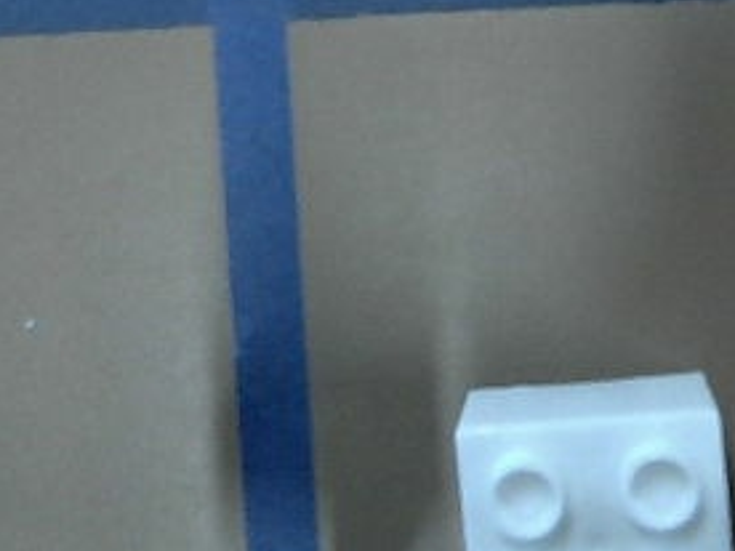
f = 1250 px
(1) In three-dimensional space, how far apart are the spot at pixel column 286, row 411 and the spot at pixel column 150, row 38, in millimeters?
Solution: 55 mm.
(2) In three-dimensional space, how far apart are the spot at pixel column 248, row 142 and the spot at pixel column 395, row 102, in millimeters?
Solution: 21 mm.
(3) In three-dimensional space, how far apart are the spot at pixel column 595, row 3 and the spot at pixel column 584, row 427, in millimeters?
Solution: 56 mm.
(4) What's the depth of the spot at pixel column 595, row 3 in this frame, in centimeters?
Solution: 16.2 cm.
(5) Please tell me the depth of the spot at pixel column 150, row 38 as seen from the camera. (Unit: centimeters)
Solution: 17.3 cm.
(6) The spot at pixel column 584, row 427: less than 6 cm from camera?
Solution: No.
